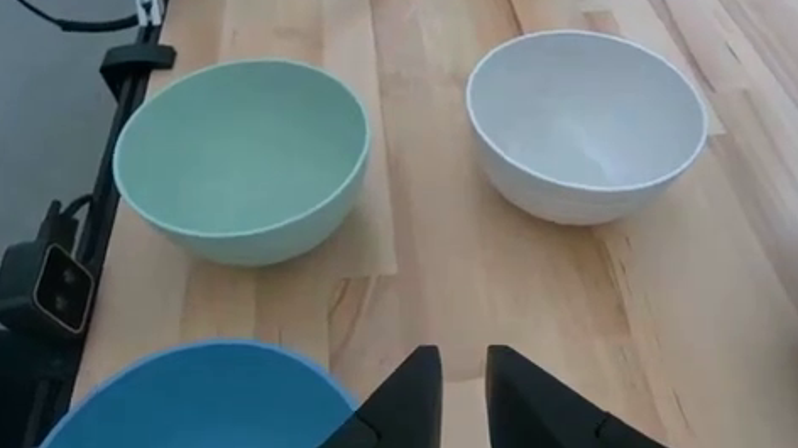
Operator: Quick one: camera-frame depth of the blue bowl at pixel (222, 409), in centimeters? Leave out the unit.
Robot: 27.1
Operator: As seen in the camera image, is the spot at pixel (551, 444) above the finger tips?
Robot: No.
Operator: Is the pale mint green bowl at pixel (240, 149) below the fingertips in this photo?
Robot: No.
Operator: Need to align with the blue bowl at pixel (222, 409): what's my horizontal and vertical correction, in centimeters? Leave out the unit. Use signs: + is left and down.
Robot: (+10.8, +10.3)
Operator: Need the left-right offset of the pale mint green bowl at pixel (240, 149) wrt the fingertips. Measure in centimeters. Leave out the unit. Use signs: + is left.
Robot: +13.6
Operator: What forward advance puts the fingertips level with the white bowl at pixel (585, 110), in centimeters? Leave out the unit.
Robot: 32.1
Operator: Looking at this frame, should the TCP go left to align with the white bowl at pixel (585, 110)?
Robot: No.
